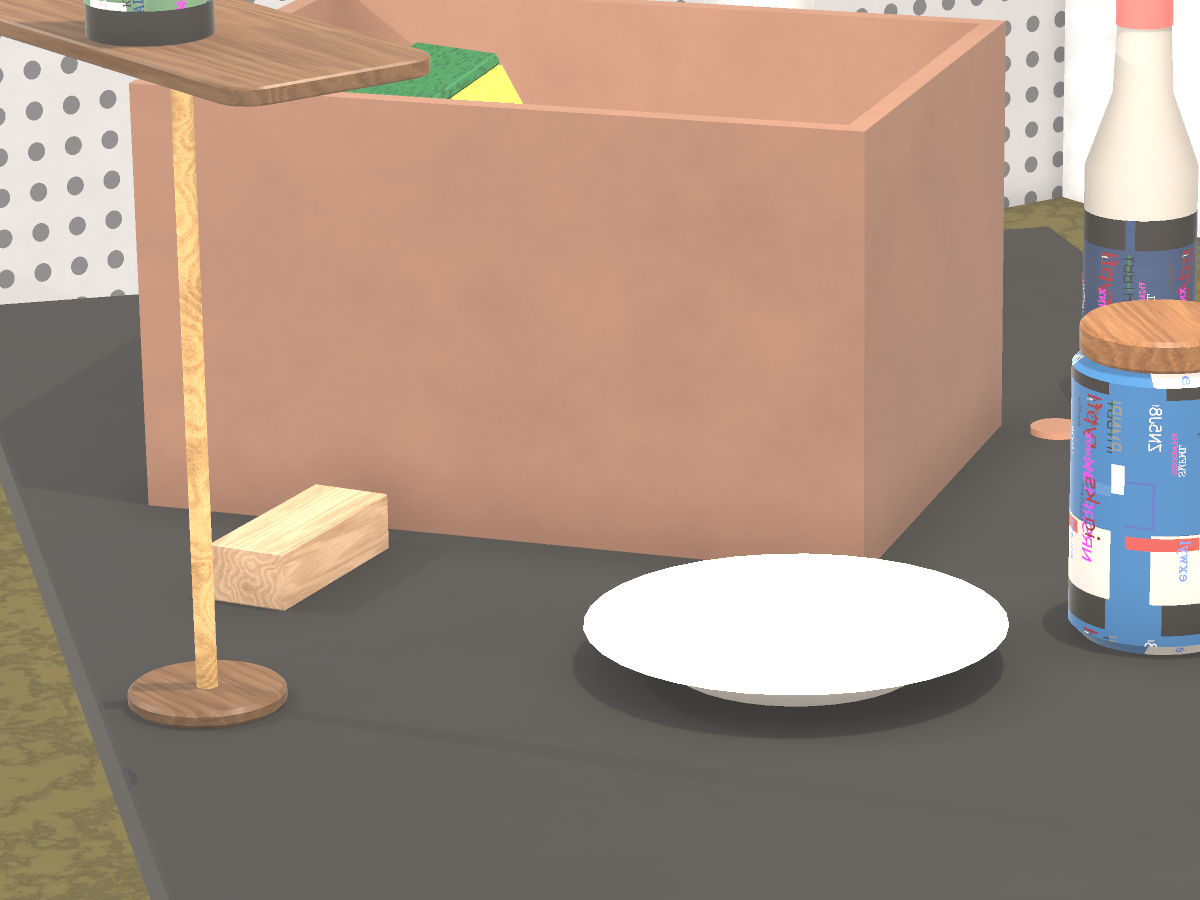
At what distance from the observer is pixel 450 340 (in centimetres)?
226.2

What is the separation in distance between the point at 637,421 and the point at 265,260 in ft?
0.675

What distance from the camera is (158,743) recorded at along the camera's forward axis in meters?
2.020

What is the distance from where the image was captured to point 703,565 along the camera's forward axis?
2.182 m

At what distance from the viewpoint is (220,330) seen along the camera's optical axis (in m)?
2.304

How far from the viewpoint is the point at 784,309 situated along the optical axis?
2.198 m

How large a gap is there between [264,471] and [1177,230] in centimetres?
49.9

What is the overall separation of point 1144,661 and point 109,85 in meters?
3.822

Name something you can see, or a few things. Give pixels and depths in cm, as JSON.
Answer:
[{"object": "bottle", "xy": [1140, 173], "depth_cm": 240.2}, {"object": "key", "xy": [1052, 429], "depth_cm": 243.6}]

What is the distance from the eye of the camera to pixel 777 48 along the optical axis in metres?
2.427

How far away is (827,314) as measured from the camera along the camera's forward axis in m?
2.191

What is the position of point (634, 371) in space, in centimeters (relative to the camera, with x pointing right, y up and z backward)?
(1.7, 3.8, -223.4)

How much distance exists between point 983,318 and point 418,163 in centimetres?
33.8

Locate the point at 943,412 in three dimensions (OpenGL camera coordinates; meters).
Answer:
(0.175, 0.019, -2.340)

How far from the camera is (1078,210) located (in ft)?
21.860

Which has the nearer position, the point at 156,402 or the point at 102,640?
the point at 102,640

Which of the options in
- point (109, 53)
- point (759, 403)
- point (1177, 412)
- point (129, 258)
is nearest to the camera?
point (109, 53)

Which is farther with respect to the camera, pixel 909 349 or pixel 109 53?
pixel 909 349
